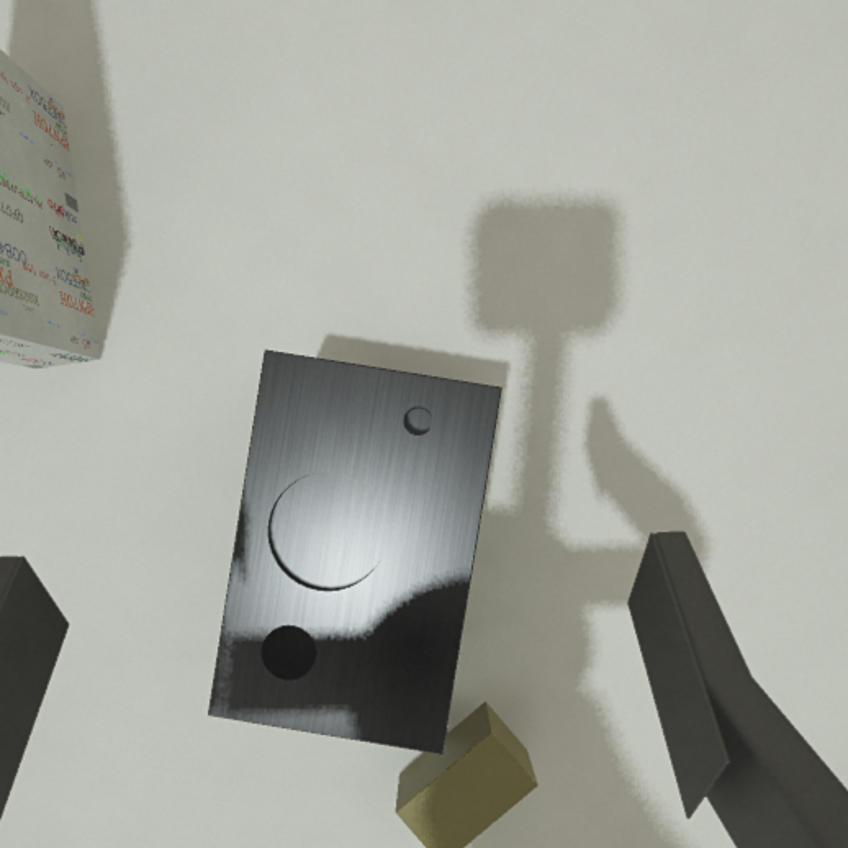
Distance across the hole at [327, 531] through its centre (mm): 36
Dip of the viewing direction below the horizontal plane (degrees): 88
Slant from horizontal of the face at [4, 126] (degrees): 90
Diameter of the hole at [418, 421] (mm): 9
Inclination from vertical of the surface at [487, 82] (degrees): 90
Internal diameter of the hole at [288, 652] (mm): 17
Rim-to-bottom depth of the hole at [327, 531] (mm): 4
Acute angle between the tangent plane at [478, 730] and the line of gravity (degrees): 1
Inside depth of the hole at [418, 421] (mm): 9
